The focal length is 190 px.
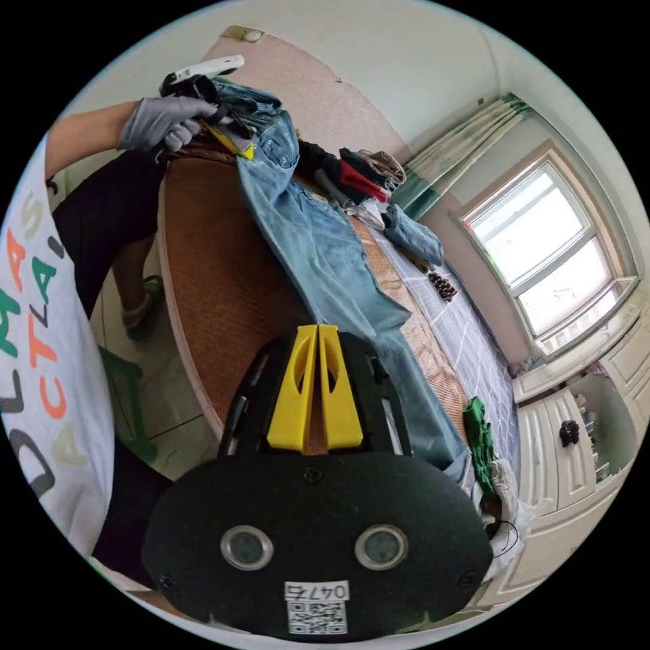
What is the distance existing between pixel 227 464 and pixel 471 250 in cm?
265.8

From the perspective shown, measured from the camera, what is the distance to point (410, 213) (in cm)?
188.8

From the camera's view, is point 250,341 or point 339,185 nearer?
point 250,341

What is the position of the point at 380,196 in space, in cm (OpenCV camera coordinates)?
(24.9, -63.2, 74.7)

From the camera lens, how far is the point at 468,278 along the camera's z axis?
1.890 metres

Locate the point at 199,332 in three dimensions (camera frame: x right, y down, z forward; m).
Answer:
(-0.185, 0.002, 0.239)

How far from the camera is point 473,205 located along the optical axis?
156.3 cm

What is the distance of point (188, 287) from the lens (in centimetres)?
25.0

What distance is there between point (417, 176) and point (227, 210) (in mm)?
2351

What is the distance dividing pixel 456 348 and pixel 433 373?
0.423 metres

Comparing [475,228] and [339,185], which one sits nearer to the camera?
[339,185]

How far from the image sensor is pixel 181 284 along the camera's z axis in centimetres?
24.5

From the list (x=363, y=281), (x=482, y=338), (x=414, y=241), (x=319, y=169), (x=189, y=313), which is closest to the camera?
(x=189, y=313)

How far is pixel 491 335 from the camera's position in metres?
1.764

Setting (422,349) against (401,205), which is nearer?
(422,349)

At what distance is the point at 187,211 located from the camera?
11.62 inches

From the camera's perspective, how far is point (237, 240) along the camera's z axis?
34.1 cm

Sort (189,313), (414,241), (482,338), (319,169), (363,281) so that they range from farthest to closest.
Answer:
(482,338) > (414,241) > (319,169) > (363,281) > (189,313)

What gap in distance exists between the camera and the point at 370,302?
1.633 feet

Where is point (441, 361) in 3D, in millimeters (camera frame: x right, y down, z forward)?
(453, 124, 672)

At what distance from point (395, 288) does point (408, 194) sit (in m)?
1.901

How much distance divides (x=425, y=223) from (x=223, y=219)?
2.499m

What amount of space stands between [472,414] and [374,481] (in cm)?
81.6
